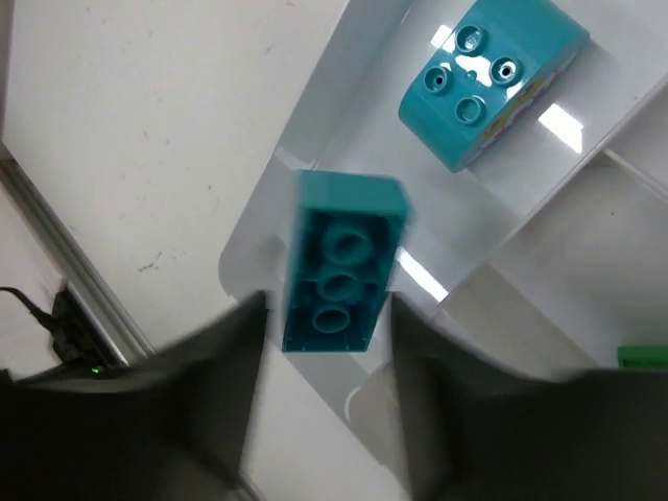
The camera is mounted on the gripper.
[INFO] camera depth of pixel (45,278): 17.3 in
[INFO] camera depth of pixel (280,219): 9.5 in
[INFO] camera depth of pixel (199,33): 10.0 in
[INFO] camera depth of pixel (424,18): 7.0 in
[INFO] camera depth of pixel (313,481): 11.1 in
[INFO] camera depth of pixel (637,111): 5.5 in
